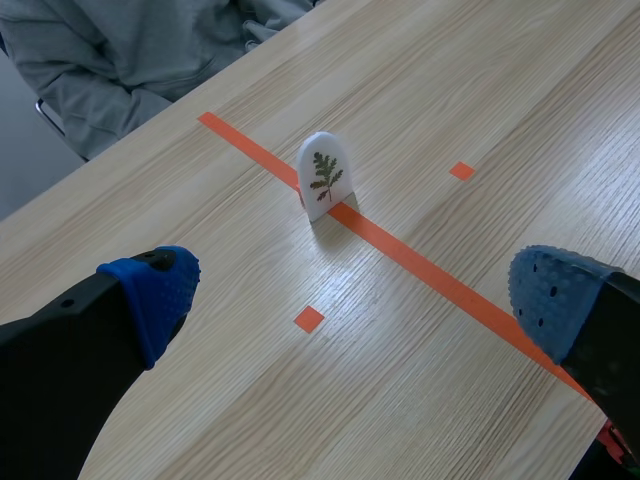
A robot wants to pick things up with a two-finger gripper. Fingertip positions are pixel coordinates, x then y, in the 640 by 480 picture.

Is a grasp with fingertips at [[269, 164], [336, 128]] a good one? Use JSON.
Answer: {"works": false, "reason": "misses"}

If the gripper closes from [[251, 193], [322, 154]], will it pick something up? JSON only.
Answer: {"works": false, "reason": "finger_hits_object"}

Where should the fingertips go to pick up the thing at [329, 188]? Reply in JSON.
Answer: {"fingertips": [[284, 184], [354, 144]]}

